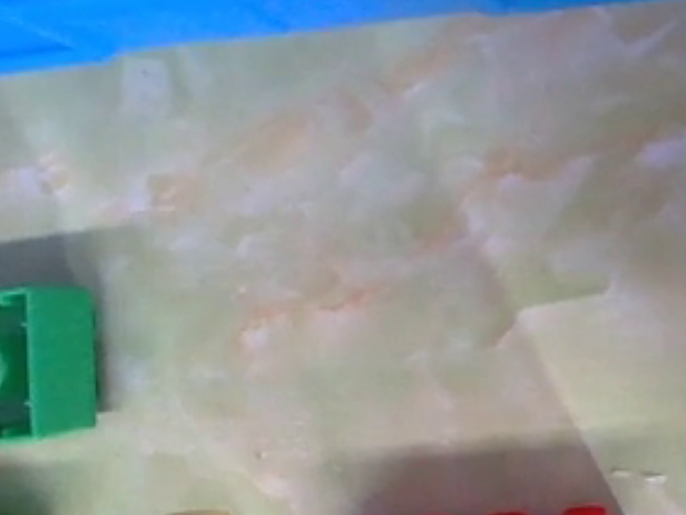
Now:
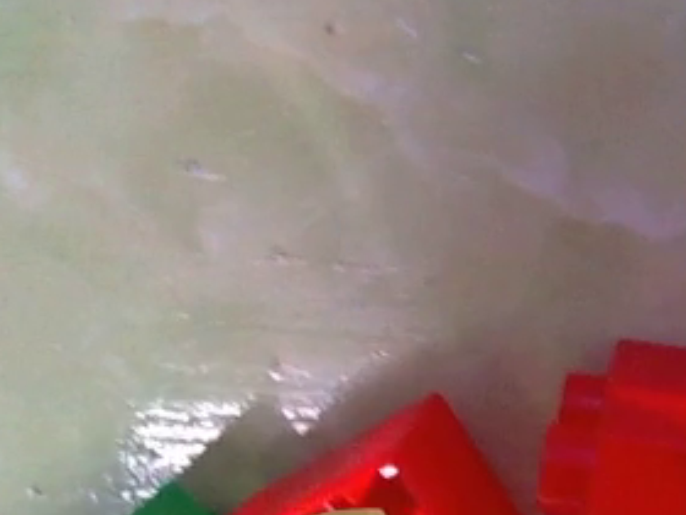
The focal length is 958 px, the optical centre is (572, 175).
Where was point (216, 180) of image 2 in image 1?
out of view
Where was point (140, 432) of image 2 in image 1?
out of view
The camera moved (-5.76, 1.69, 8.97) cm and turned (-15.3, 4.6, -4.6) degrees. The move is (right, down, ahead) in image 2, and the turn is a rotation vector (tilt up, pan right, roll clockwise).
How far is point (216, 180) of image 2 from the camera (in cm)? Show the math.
Same point in image 1: out of view, so can't triangulate
Depth by eye ≈ 12.5 cm
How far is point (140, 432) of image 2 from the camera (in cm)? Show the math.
Same point in image 1: out of view, so can't triangulate
Depth by eye ≈ 13.1 cm
